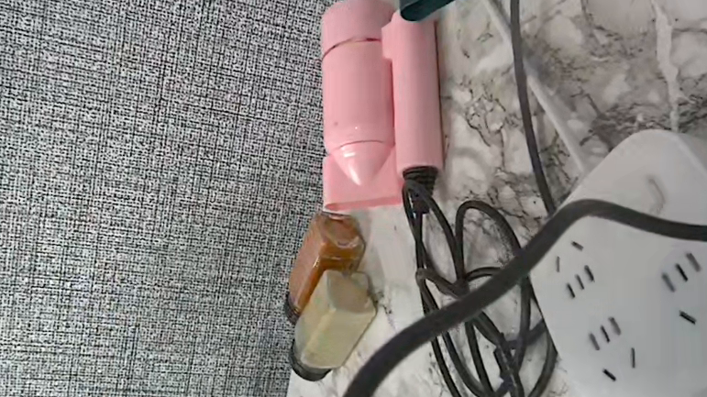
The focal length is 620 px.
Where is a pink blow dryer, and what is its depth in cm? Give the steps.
Pixel: (382, 74)
Edge pixels: (380, 0), (383, 204)
Span in the image = sqrt((383 - 380)**2 + (204 - 0)**2) = 204 px
Physical span ~ 15.7 cm
Distance from the camera = focal length * physical span / span in the image = 620 * 15.7 / 204 = 47.7 cm
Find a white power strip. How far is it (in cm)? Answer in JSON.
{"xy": [681, 323], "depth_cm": 23.4}
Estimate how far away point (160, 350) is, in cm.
72.4
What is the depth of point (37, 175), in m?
0.64
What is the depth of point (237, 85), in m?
0.69
